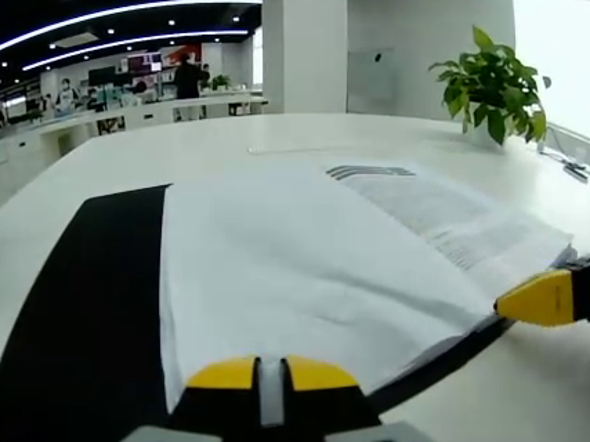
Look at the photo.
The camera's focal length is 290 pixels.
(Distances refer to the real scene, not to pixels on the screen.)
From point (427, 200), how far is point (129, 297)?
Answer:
10.8 in.
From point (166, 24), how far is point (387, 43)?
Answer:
193.7 in.
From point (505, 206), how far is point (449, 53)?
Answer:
110.6 in.
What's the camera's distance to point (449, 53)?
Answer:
86.1 in.
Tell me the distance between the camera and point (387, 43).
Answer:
112.4 in.
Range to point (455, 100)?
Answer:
29.3 in.
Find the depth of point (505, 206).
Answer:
10.7 in.
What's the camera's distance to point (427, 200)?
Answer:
10.9 in.
